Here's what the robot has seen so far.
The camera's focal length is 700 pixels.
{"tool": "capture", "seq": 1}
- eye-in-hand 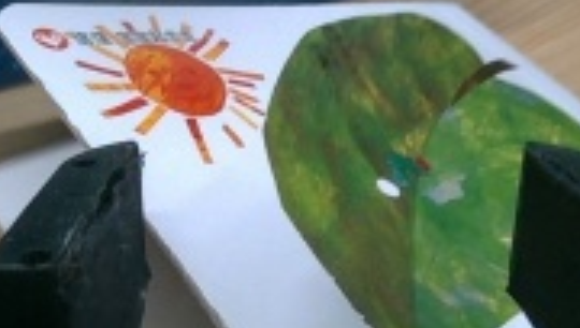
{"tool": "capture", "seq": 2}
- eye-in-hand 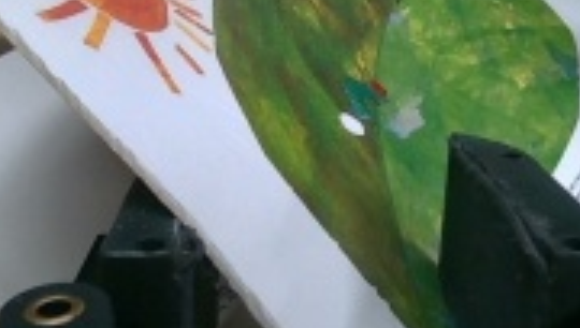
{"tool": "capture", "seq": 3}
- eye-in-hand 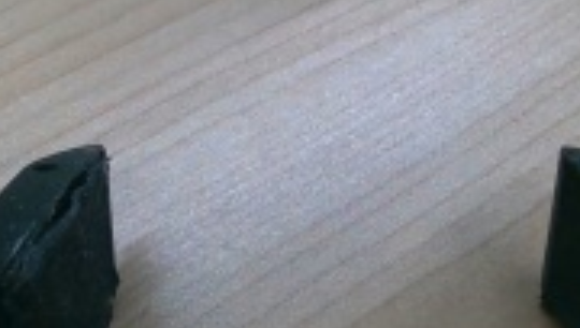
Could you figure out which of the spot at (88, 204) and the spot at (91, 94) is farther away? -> the spot at (91, 94)
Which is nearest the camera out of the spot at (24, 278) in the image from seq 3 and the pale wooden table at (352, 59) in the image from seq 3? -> the spot at (24, 278) in the image from seq 3
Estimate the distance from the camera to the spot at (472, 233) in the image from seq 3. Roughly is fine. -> roughly 11 centimetres
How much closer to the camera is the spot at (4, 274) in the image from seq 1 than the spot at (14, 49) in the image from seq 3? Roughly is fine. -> 6 centimetres
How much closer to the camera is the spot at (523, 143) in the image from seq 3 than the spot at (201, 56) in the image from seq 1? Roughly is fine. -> 5 centimetres
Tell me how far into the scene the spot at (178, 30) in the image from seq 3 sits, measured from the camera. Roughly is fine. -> roughly 13 centimetres
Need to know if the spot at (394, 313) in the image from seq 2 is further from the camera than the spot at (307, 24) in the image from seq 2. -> no
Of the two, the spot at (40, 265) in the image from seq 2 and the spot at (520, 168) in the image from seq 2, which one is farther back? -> the spot at (40, 265) in the image from seq 2
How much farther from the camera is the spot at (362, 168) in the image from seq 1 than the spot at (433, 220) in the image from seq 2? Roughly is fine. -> 4 centimetres
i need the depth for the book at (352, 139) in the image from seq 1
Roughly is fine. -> roughly 16 centimetres
